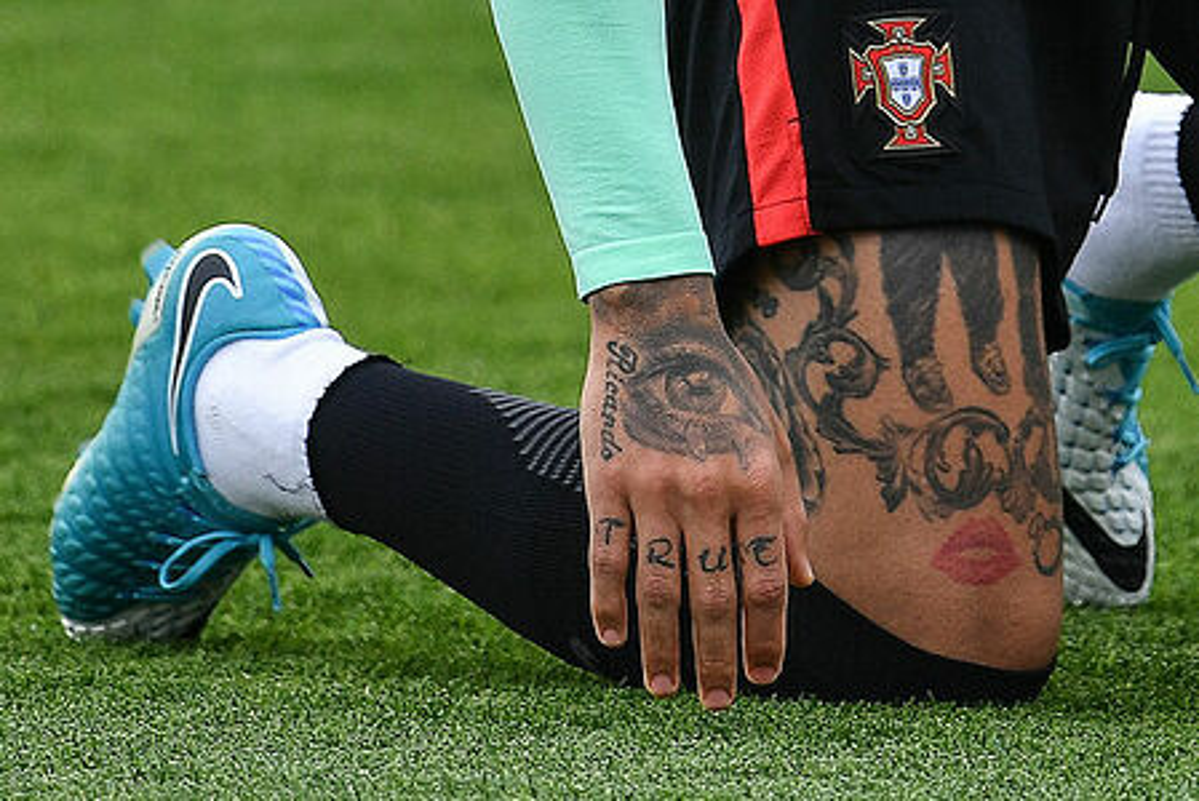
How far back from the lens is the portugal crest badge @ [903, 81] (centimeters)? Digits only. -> 168.3
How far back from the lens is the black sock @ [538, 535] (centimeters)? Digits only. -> 170.3
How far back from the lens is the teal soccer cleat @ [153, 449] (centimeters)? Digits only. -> 180.8
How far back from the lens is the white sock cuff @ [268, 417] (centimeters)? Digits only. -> 176.4
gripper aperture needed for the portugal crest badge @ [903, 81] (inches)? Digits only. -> 1.9
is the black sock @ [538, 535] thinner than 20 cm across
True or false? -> True
